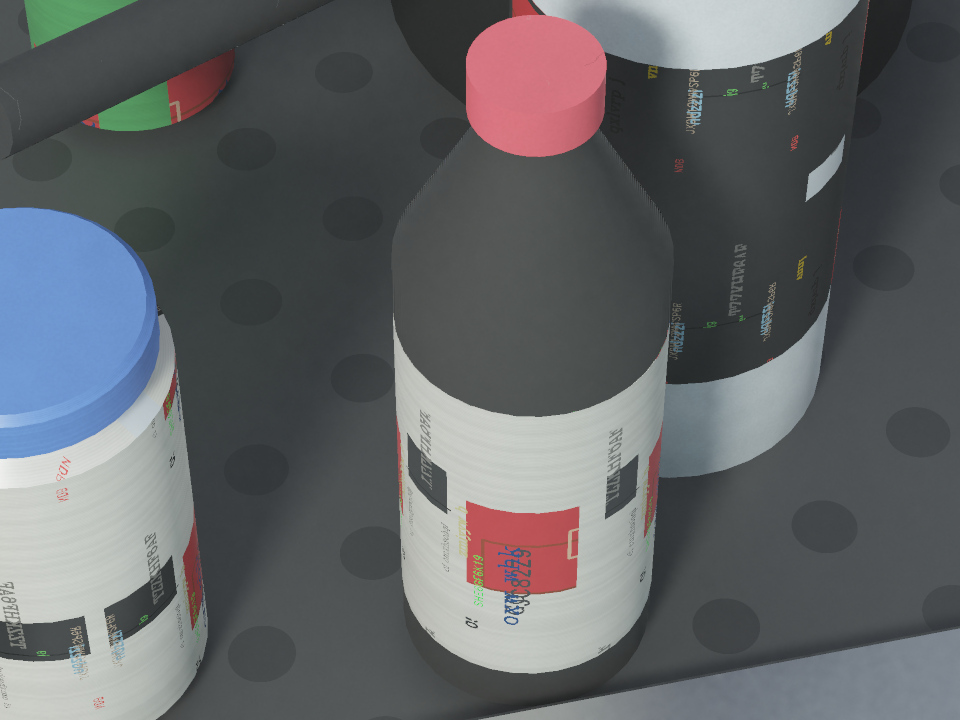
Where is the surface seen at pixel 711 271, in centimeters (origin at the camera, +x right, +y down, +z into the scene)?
(5.8, -2.2, 75.9)

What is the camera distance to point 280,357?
2.792ft

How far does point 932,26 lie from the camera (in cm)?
93.6

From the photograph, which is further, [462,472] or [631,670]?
[631,670]

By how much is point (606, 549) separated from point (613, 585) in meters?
0.018

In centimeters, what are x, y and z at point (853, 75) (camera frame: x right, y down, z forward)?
(9.2, -7.0, 74.3)

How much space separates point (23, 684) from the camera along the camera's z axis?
738 millimetres

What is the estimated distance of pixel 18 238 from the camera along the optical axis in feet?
2.291

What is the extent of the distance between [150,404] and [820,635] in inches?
7.94

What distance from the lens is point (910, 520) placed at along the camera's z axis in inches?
32.05

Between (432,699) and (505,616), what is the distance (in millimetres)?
43

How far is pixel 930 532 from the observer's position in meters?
0.811

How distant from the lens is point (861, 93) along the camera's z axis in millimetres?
918

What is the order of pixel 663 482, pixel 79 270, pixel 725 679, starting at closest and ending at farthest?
pixel 79 270
pixel 725 679
pixel 663 482

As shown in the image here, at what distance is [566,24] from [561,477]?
4.41 inches

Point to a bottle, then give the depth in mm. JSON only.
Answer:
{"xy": [530, 380], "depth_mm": 676}

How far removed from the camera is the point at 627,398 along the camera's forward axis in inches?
27.31

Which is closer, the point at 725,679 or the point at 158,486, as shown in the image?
the point at 158,486
